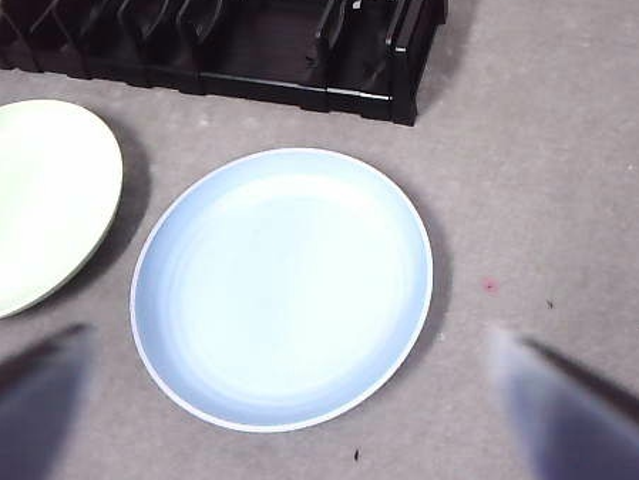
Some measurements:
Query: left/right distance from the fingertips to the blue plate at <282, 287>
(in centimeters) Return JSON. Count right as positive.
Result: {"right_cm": -1.5}
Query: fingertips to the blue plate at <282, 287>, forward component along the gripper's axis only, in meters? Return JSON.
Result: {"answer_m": 0.279}
